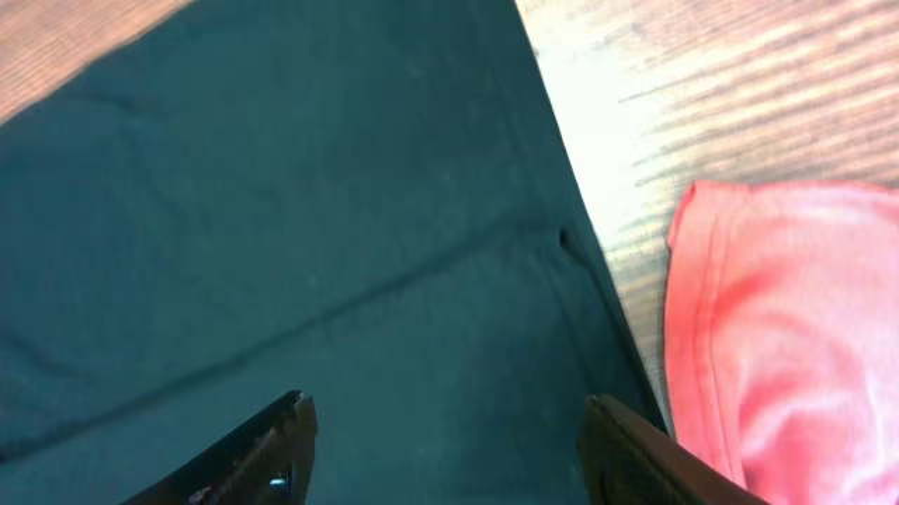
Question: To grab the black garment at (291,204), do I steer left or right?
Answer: left

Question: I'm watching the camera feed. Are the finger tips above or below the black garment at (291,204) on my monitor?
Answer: below

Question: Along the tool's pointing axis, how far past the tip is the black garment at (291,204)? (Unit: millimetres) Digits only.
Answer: 156

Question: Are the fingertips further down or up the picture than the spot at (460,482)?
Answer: up

